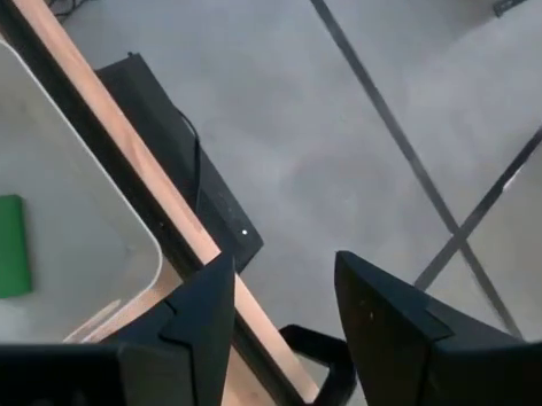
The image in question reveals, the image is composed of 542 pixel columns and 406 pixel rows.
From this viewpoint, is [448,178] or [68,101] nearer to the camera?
[68,101]

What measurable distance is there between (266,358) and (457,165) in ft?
5.912

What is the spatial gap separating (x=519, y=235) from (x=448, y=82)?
2.973 ft

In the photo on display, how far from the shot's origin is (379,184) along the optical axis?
1612 millimetres

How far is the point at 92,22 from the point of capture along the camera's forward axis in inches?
44.29

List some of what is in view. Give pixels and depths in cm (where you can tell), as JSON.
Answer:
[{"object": "tray", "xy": [115, 219]}, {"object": "green block", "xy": [4, 247], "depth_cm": 26.4}]

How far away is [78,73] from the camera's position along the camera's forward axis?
300mm

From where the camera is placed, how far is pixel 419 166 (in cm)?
174.5

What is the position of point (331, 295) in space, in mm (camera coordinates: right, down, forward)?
(224, 346, 1408)

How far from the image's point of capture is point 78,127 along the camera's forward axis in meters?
0.303

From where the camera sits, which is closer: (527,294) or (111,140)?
(111,140)

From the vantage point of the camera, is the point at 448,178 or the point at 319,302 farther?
the point at 448,178

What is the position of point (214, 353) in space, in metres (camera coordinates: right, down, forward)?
(-0.012, 0.031, 0.076)

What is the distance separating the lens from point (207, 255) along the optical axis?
0.340m

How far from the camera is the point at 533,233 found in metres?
2.100

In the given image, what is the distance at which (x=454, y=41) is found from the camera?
6.582ft

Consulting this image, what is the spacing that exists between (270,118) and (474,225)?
1192 millimetres

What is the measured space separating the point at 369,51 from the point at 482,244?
1.096 meters
